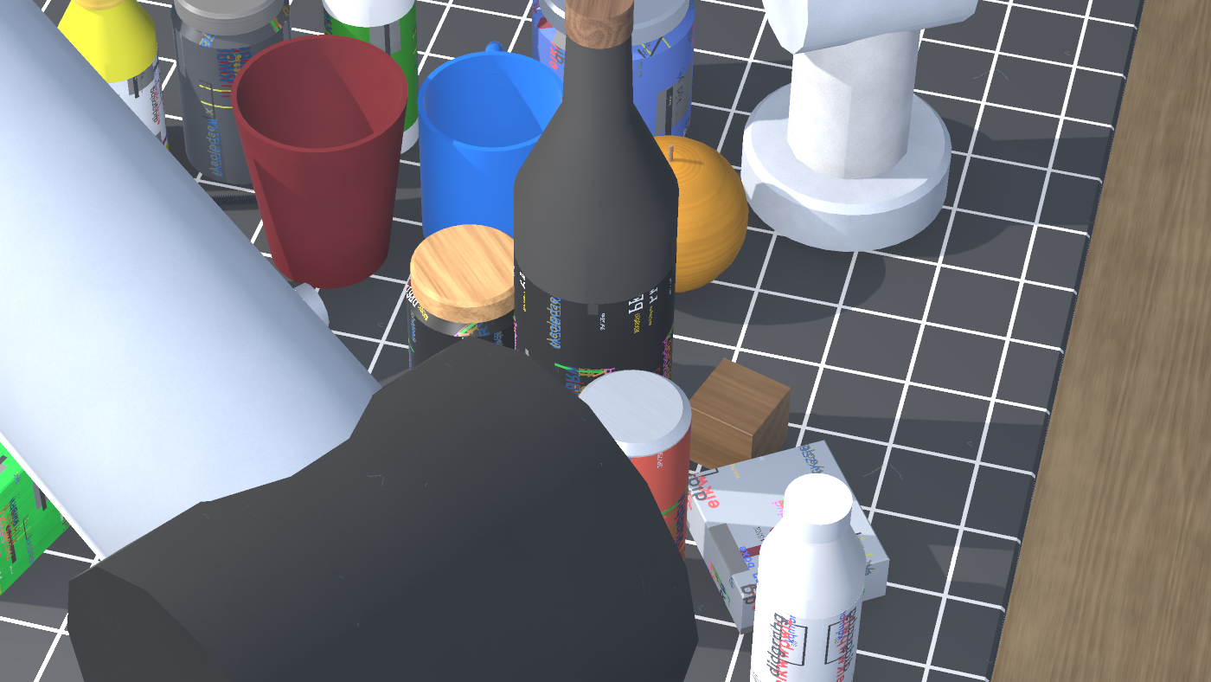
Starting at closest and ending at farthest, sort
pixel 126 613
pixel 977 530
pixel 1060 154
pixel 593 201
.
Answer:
pixel 126 613, pixel 593 201, pixel 977 530, pixel 1060 154

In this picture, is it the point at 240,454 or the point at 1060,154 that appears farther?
the point at 1060,154

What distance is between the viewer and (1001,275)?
1.68 meters

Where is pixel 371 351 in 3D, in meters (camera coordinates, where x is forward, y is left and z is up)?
(1.632, 0.121, -0.006)

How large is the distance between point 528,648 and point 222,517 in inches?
3.04

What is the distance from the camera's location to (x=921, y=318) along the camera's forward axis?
5.428 feet

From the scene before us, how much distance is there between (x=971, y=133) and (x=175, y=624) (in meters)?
1.10

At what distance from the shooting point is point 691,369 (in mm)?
1627

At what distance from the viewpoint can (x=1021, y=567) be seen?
8.243 ft

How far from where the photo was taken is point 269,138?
1.66 meters

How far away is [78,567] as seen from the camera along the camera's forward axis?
60.22 inches

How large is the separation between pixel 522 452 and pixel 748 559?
0.77m

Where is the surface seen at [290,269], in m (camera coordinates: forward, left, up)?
(1.661, 0.166, 0.038)

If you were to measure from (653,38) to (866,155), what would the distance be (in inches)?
5.04

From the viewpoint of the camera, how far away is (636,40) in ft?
5.46

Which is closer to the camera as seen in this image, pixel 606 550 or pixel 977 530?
pixel 606 550

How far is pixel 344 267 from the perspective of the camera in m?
1.65
